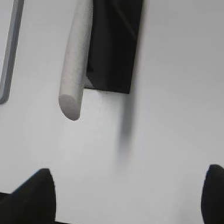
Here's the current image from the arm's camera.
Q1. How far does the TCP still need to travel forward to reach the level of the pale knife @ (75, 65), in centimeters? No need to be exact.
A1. around 17 centimeters

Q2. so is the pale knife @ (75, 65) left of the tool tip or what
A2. yes

